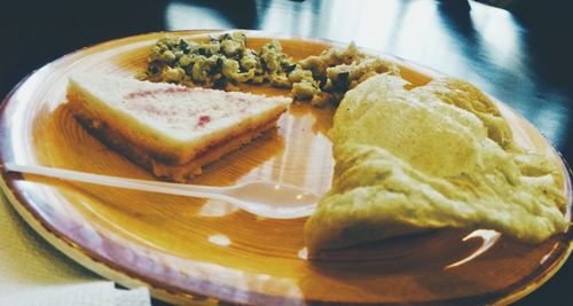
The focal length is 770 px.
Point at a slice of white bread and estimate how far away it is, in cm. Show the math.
Position in the image: (170, 120)
Edges: (67, 104), (271, 127)
Apparent size = √((271 - 67)² + (127 - 104)²) = 205 px
Actual size ≈ 12.0 cm
Depth = focal length × actual size / apparent size = 770 × 12.0 / 205 = 45.1 cm
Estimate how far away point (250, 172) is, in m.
0.440
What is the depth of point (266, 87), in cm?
54.3
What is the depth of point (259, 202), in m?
0.403
